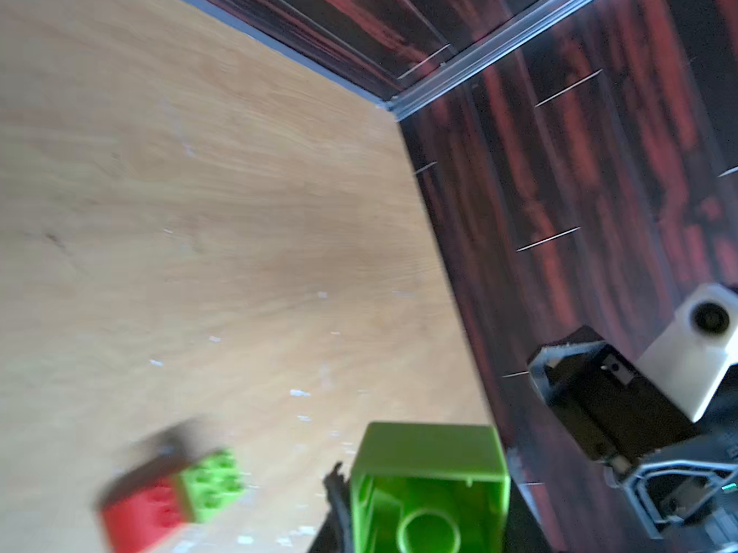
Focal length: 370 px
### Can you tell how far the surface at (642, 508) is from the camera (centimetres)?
The depth of the surface at (642, 508) is 20.2 cm.

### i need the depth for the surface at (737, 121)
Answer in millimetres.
In camera coordinates, the surface at (737, 121) has a depth of 487 mm.

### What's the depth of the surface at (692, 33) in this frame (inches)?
Along the camera's viewing axis, the surface at (692, 33) is 20.2 in out.

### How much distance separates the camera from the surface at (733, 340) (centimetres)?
In this image, the depth of the surface at (733, 340) is roughly 20.1 cm.

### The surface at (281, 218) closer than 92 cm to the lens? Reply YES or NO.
YES

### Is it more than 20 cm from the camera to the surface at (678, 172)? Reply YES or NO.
YES

